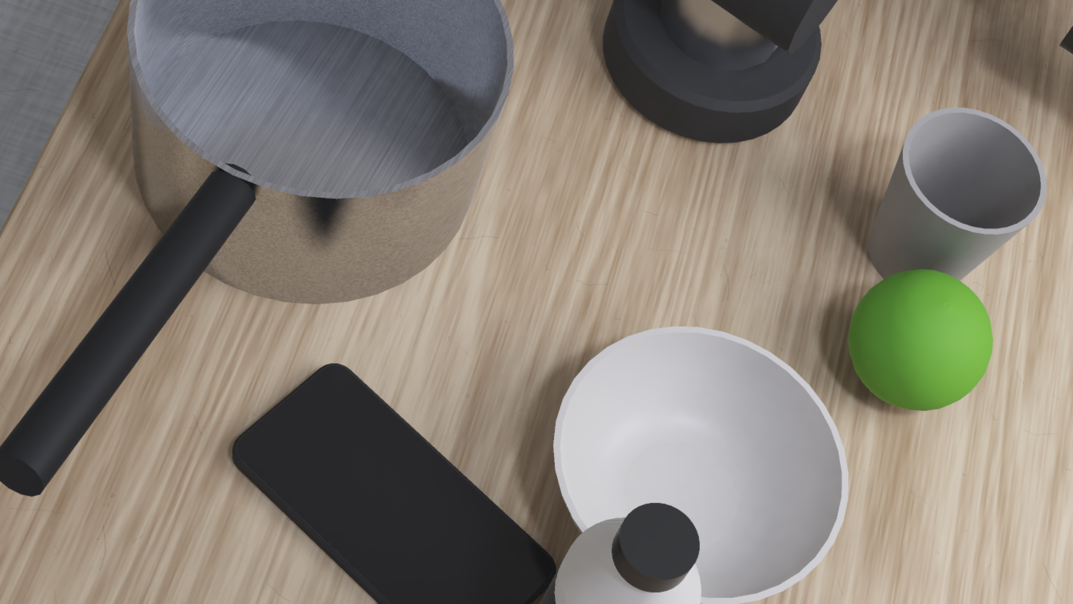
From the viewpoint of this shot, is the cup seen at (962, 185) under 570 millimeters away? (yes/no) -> no
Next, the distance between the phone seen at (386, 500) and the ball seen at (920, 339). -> approximately 251 millimeters
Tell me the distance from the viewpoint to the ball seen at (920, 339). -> approximately 827 millimeters
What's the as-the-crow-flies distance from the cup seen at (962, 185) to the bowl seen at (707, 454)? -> approximately 198 millimeters
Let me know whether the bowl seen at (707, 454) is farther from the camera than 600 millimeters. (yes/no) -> yes
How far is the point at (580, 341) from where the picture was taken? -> approximately 864 millimeters
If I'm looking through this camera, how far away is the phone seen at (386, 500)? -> approximately 796 millimeters
